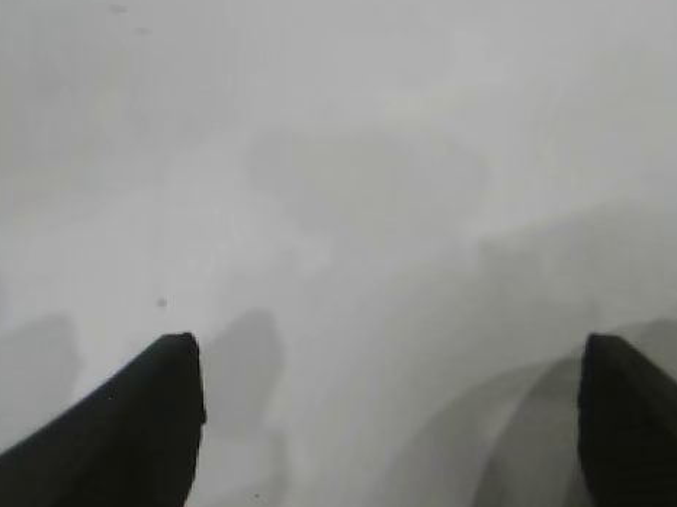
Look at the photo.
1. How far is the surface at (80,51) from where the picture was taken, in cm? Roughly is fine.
Somewhere near 25 centimeters.
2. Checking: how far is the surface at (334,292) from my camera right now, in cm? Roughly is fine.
Close to 27 centimeters.
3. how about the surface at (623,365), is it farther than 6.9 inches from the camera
No.
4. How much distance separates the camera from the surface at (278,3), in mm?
283 millimeters.
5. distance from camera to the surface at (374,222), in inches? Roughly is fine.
Close to 11 inches.
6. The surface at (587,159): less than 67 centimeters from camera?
Yes.
